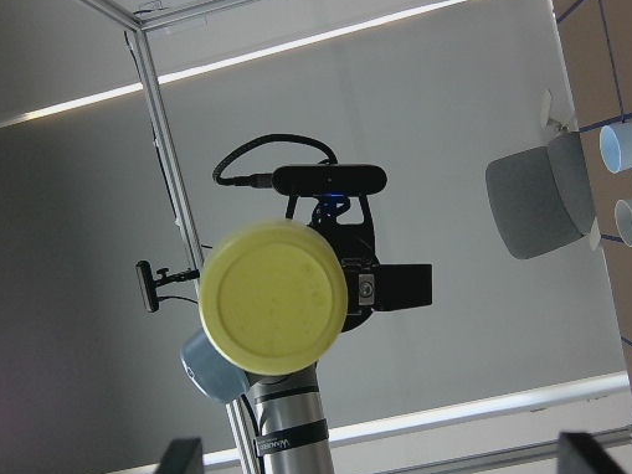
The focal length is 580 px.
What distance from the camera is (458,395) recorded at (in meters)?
2.570

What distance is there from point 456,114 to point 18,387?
96.59 inches

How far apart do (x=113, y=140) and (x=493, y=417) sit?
210.4 cm

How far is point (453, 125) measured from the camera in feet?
8.036

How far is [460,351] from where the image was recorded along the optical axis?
2.547 metres

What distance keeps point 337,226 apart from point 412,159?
6.953ft

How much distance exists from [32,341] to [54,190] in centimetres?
74.7

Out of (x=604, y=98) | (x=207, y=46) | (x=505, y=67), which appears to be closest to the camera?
(x=604, y=98)

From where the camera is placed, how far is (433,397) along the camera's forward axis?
2.588 meters

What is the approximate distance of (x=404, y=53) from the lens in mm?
2455

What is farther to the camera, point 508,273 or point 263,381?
point 508,273

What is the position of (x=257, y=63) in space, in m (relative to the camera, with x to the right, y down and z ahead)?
(-0.257, -0.764, 2.561)

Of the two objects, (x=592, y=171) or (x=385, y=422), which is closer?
(x=592, y=171)

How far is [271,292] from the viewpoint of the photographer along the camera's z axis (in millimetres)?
270

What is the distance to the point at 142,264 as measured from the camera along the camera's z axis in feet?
4.363

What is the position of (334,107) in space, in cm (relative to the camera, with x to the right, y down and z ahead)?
(8.2, -56.7, 252.5)

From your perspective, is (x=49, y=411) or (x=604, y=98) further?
(x=49, y=411)

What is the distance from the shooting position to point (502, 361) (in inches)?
99.37

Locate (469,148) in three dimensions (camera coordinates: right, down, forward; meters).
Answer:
(0.657, -0.379, 2.448)

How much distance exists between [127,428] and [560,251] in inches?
85.36

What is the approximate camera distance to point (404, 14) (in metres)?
2.437

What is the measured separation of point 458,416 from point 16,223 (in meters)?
2.240

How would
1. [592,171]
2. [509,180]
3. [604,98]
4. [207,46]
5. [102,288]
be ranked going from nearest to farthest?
[604,98] < [592,171] < [509,180] < [207,46] < [102,288]
